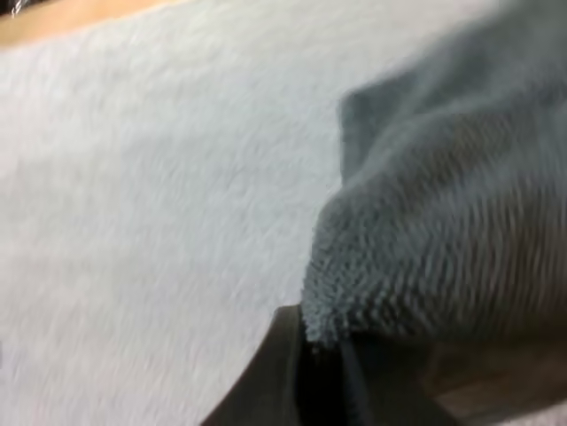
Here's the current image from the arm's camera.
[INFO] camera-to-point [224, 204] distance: 38.5 centimetres.
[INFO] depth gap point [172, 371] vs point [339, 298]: 25.4 centimetres.
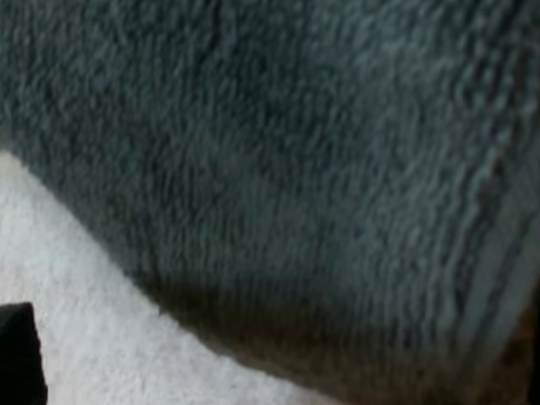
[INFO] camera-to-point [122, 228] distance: 12.6 centimetres.
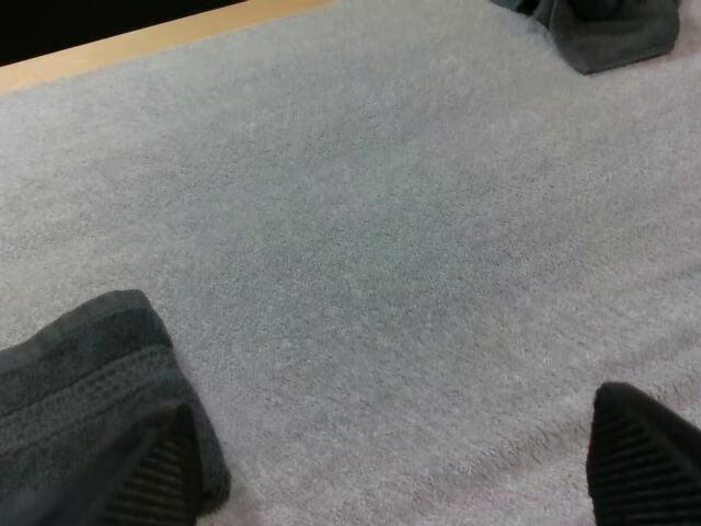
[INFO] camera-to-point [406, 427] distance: 35.4 centimetres.
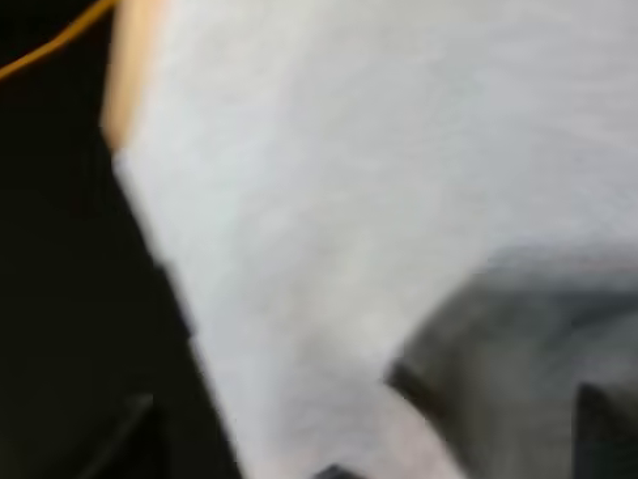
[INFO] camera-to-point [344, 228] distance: 37.5 centimetres.
